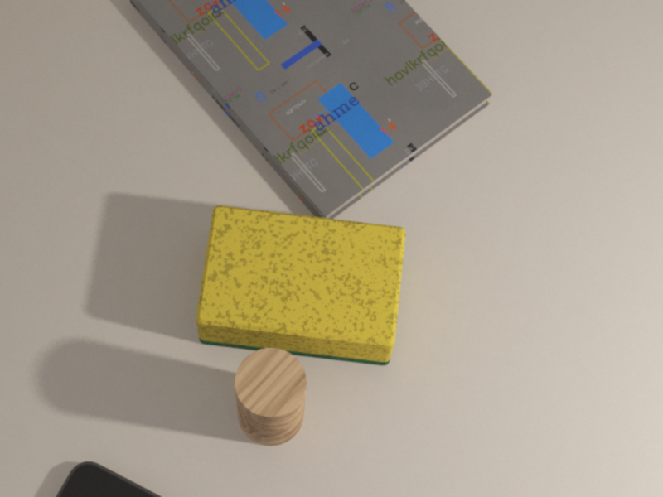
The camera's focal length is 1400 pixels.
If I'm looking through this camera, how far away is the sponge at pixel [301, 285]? approx. 0.761 m
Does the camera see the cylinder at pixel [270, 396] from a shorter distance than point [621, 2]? yes
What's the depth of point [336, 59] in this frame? approx. 0.842 m
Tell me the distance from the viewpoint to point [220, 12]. approx. 0.851 m
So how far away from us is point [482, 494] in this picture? approx. 0.762 m
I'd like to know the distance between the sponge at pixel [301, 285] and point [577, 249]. approx. 0.170 m
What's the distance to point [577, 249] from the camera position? approx. 0.817 m
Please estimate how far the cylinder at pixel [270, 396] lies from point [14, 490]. approx. 0.155 m
